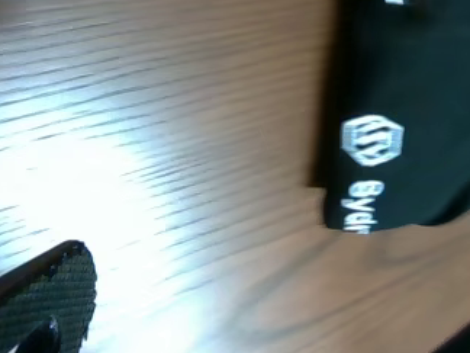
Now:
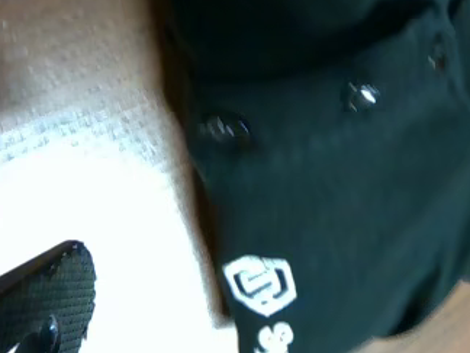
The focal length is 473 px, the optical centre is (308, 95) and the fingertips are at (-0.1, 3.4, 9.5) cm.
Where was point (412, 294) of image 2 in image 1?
[460, 190]
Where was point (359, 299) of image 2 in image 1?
[432, 177]
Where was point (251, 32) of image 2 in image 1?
out of view
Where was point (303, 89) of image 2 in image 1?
out of view
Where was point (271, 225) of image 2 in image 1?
[406, 88]
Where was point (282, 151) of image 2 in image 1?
[438, 26]
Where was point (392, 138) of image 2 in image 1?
out of view
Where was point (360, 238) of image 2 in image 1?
[452, 124]
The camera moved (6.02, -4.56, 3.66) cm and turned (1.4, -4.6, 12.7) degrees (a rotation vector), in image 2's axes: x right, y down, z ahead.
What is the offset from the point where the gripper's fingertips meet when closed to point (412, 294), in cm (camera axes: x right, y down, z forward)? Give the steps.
Same point in image 1: (460, 190)
Lens distortion: small
Without the rotation = (460, 190) rotated by (-1.4, 4.6, -12.7) degrees = (523, 164)
Disparity in y = 164 − 294 = -130 px
Pixels from centre = 164 − 95 = 69 px
Depth = (focal length × move down − pixels from centre × move ahead) / disparity = (473 × (-4.56) − 69 × 3.66) / (-130) = (-2156.88 − 252.54) / (-130) = -2409.42 / (-130) = 18.5 cm
Right of the camera = (x − centre x) × depth / focal length = (412 − 308) × 18.5 / 473 = 4.1 cm
Down from the camera = (y − centre y) × depth / focal length = (294 − 95) × 18.5 / 473 = 7.8 cm
Offset = (right, down, depth) − fingertips = (4.1, 7.8, 18.5) − (-0.1, 3.4, 9.5) = (4.2, 4.4, 9.0) cm
Would the fingertips close on that exact spot? no
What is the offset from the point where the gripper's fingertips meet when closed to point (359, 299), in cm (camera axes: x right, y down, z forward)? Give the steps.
Same point in image 1: (432, 177)
Lens distortion: small
Without the rotation = (432, 177) rotated by (-1.4, 4.6, -12.7) degrees = (491, 157)
Disparity in y = 157 − 299 = -142 px
Pixels from centre = 157 − 95 = 62 px
Depth = (focal length × move down − pixels from centre × move ahead) / disparity = (473 × (-4.56) − 62 × 3.66) / (-142) = (-2156.88 − 226.92) / (-142) = -2383.8 / (-142) = 16.8 cm
Right of the camera = (x − centre x) × depth / focal length = (359 − 308) × 16.8 / 473 = 1.8 cm
Down from the camera = (y − centre y) × depth / focal length = (299 − 95) × 16.8 / 473 = 7.2 cm
Offset = (right, down, depth) − fingertips = (1.8, 7.2, 16.8) − (-0.1, 3.4, 9.5) = (1.9, 3.8, 7.3) cm
Would the fingertips close on that exact spot? no
